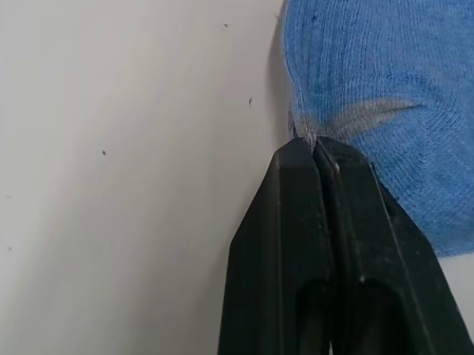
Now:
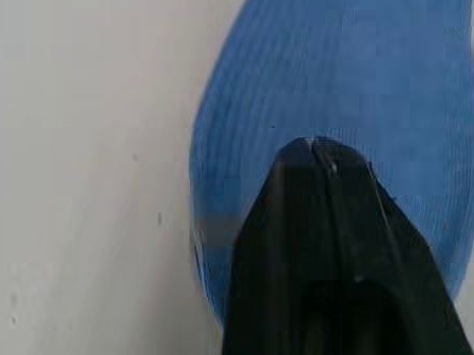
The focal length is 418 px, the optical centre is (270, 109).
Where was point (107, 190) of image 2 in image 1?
[192, 73]
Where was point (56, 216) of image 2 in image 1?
[140, 89]
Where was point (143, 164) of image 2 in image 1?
[229, 54]
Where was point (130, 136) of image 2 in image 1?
[217, 27]
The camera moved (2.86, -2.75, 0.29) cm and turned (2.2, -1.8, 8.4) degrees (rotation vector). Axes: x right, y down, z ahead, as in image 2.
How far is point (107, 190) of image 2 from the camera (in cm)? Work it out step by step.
Match in image 1: (192, 73)
Lens distortion: small
With the camera's turn undone = (192, 73) rotated by (-2.2, 1.8, -8.4) degrees = (202, 100)
Disparity in x = 202 − 107 = 95 px
Pixels from centre = 202 − 270 = -68 px
Depth = (focal length × move right − pixels from centre × move ahead) / disparity = (418 × 2.86 − (-68) × 0.29) / 95 = (1195.48 − (-19.72)) / 95 = 1215.2 / 95 = 12.8 cm
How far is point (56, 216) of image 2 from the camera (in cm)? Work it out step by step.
Match in image 1: (140, 89)
Lens distortion: small
With the camera's turn undone = (140, 89) rotated by (-2.2, 1.8, -8.4) degrees = (154, 123)
Disparity in x = 154 − 56 = 98 px
Pixels from centre = 154 − 270 = -116 px
Depth = (focal length × move right − pixels from centre × move ahead) / disparity = (418 × 2.86 − (-116) × 0.29) / 98 = (1195.48 − (-33.64)) / 98 = 1229.12 / 98 = 12.5 cm
